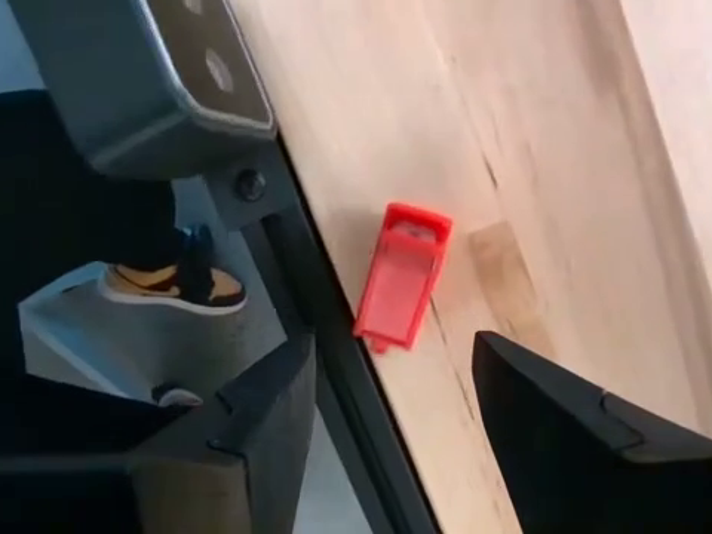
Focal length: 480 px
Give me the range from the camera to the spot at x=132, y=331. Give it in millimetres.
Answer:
~1004 millimeters
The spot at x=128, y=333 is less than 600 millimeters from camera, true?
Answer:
no
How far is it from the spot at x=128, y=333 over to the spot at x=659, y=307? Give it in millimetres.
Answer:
~1047 millimeters
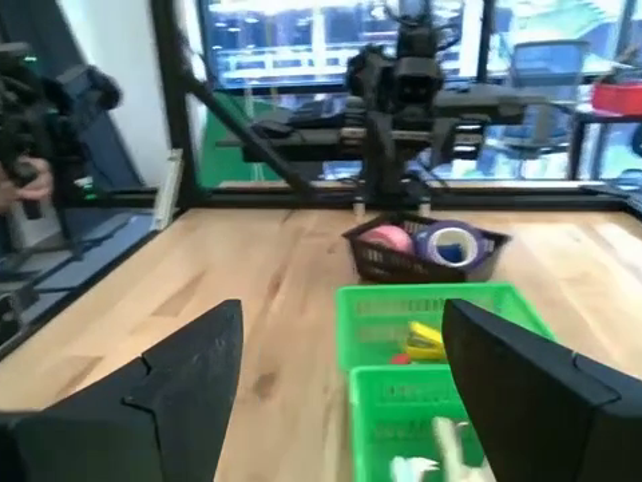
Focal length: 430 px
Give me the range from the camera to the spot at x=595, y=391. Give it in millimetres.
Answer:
~63 millimeters
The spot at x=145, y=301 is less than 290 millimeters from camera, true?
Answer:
no
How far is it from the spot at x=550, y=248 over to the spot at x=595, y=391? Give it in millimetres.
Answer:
~578 millimeters
